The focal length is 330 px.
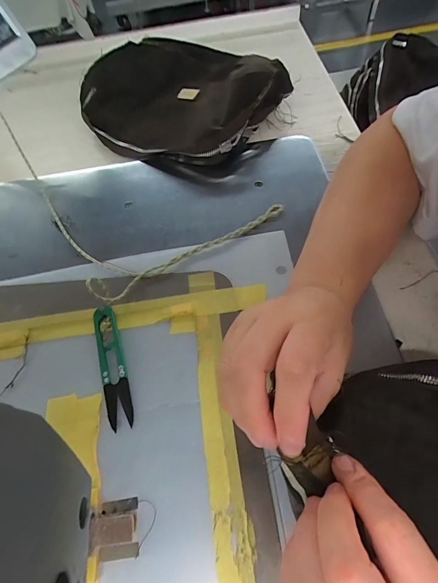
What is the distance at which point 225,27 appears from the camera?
591mm

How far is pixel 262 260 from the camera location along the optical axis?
328 mm

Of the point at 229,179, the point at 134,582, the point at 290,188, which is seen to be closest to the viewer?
the point at 134,582

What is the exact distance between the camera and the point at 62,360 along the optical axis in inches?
11.59

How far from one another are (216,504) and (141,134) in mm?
432

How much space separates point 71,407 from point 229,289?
0.548 feet

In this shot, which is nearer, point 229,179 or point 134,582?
point 134,582

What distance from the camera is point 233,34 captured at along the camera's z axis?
0.592 m

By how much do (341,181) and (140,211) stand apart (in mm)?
211

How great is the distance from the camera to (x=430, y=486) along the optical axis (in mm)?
227

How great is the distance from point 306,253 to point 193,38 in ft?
1.934

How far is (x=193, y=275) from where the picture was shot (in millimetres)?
319

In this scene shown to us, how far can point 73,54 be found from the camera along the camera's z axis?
0.581 meters

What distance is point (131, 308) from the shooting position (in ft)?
1.019

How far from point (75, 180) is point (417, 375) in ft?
1.335

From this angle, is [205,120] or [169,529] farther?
[205,120]

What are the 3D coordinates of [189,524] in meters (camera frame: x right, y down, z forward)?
(-0.020, 0.160, 0.229)

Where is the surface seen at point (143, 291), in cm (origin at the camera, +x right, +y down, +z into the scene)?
(-7.1, 0.0, 31.6)

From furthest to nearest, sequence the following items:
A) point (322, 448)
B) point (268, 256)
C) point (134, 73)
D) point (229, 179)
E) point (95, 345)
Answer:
point (134, 73) > point (229, 179) > point (268, 256) > point (95, 345) > point (322, 448)

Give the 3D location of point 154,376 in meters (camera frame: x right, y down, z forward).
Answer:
(-0.054, 0.072, 0.280)

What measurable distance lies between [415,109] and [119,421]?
0.359 metres

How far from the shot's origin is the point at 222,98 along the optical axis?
41.5 centimetres

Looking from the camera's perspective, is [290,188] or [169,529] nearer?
[169,529]
